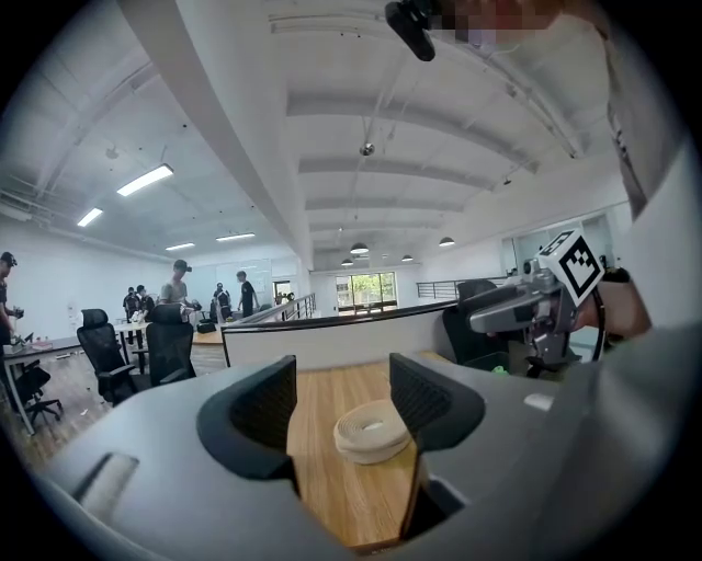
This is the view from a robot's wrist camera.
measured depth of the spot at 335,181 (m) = 3.74
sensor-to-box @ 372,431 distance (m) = 0.35
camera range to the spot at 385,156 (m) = 3.03
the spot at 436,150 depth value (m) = 2.80
